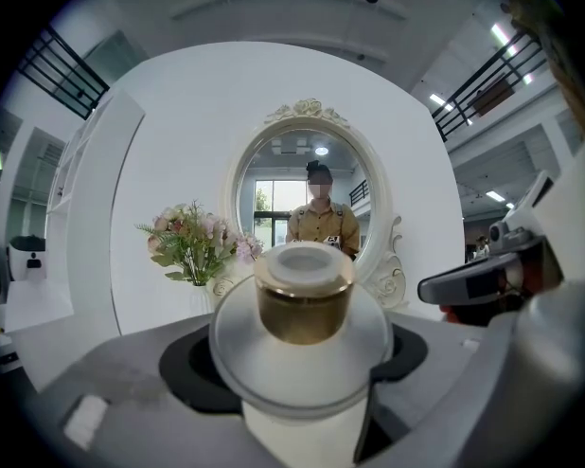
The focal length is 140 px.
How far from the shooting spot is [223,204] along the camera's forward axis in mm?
387

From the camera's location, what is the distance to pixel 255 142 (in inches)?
16.33

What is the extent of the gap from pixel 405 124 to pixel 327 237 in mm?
693

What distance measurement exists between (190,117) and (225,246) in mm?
660

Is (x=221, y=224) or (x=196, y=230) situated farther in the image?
(x=221, y=224)

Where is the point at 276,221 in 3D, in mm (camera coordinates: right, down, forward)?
(-48, -40, 439)

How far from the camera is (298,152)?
1.499ft

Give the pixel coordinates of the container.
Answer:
(304, 355)

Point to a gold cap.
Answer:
(304,300)

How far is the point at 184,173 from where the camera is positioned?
436mm

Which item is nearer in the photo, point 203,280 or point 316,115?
point 203,280

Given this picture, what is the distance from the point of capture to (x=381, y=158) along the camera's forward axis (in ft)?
1.406

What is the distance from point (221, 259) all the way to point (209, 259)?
29 mm

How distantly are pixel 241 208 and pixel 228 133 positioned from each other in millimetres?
313

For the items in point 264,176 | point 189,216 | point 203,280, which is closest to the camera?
point 189,216

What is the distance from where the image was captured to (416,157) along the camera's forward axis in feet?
1.506

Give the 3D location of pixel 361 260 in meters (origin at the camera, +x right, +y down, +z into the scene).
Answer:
(0.206, 0.078, 0.401)

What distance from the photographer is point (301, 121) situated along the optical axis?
0.429 m

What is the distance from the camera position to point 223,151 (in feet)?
1.428
